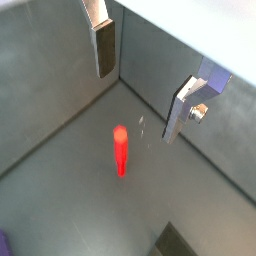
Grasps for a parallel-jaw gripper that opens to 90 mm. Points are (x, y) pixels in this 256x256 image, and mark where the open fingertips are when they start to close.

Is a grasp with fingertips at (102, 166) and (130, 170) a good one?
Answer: No

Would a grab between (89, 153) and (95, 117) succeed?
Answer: No

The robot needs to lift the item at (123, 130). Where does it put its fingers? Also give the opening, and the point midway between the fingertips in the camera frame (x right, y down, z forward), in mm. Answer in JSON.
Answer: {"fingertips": [[108, 149], [133, 148]], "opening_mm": 42, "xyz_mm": [-7, 25, 264]}

